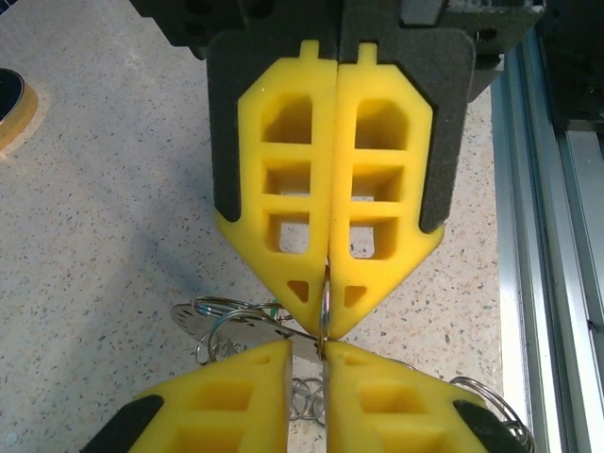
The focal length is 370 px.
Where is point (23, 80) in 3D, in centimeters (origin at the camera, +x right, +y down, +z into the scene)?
(-31.8, -16.6, 41.5)

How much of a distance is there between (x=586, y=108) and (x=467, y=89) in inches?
11.92

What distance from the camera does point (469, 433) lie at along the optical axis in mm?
55

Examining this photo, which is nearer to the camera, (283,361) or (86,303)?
(283,361)

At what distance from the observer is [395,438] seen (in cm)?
5.9

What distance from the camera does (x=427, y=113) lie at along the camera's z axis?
0.236ft

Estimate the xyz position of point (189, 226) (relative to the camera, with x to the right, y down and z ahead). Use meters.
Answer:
(-0.090, 0.001, 0.293)

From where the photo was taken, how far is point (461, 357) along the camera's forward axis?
21.3cm

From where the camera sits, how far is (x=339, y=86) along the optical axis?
71 mm

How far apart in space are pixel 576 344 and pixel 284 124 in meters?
0.225

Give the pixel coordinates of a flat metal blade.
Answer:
(255,332)

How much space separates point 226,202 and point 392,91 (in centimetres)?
4.0

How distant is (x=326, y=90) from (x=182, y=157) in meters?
0.293

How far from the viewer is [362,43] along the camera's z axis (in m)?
0.069

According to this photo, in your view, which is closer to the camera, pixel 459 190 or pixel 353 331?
pixel 353 331

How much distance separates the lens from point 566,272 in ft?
0.759

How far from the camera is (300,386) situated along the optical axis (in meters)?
0.217

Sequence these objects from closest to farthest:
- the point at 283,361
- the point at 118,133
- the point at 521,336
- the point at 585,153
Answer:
1. the point at 283,361
2. the point at 521,336
3. the point at 585,153
4. the point at 118,133
